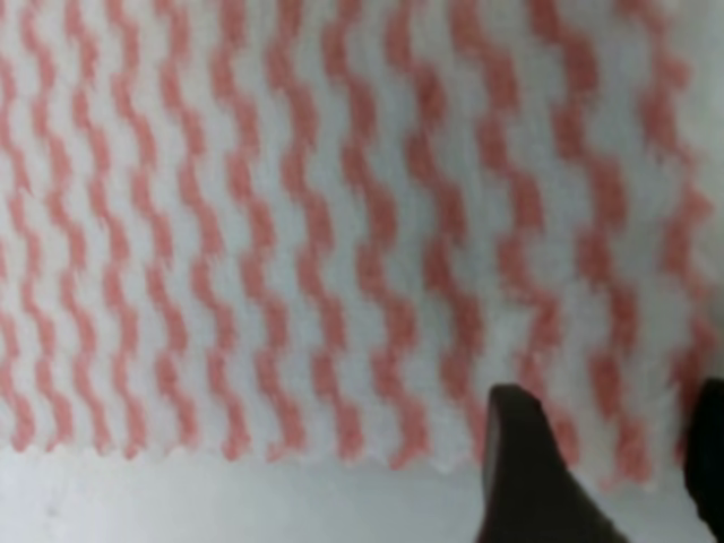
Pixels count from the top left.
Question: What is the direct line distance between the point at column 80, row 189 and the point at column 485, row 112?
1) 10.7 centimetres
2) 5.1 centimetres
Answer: 1) 10.7 centimetres

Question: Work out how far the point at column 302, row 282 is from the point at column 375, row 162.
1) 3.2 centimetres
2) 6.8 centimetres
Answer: 1) 3.2 centimetres

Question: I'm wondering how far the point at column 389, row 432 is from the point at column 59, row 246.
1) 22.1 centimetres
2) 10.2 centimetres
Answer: 2) 10.2 centimetres

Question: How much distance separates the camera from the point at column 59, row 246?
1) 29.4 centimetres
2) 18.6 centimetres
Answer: 2) 18.6 centimetres

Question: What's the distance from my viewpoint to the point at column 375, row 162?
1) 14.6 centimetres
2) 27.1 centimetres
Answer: 1) 14.6 centimetres

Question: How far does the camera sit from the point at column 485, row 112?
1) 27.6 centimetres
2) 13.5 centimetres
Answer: 2) 13.5 centimetres

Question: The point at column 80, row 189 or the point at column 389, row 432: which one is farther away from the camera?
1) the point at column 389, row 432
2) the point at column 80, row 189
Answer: 2) the point at column 80, row 189

